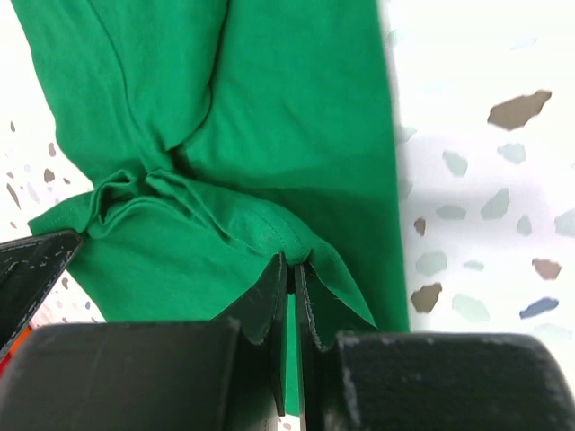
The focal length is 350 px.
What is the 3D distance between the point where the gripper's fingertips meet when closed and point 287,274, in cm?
3.0

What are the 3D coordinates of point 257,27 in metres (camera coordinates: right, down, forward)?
(-0.016, -0.084, 0.152)

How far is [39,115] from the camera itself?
0.26 meters

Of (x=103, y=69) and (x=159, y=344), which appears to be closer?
(x=159, y=344)

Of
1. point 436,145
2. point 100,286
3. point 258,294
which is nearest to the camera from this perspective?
point 258,294

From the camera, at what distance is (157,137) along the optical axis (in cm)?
19.4

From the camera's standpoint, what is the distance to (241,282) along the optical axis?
0.695 ft

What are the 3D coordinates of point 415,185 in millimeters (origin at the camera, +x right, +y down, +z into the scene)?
(53, -16, 154)

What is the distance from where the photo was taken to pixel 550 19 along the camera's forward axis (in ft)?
0.37

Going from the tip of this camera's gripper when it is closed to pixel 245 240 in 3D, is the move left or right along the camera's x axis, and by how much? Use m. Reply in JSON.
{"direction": "left", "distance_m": 0.021}

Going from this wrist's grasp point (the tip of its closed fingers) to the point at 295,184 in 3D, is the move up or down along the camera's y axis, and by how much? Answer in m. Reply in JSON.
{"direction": "up", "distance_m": 0.036}

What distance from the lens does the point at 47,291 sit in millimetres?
213

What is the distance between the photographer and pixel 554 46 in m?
0.11

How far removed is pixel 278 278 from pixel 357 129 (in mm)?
76

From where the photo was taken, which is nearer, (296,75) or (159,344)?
(159,344)

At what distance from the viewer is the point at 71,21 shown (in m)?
0.20

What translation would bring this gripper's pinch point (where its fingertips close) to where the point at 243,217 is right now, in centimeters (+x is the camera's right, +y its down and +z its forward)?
(-2.2, -1.9, 1.2)

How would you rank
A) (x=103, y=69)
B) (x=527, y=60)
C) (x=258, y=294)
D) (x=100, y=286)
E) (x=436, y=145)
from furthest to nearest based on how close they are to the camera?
(x=100, y=286) > (x=103, y=69) > (x=436, y=145) > (x=527, y=60) > (x=258, y=294)

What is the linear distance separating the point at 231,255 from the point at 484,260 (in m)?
0.13

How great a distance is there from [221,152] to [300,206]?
5.0 centimetres

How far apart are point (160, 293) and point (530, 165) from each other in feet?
0.73

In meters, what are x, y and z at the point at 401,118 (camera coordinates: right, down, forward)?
(0.044, -0.042, 0.145)

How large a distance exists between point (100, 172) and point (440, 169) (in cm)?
20.7

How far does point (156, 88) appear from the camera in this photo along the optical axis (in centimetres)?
18.3

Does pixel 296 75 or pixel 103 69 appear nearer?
pixel 296 75

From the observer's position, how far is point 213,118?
17.9cm

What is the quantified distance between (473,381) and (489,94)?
12.8 cm
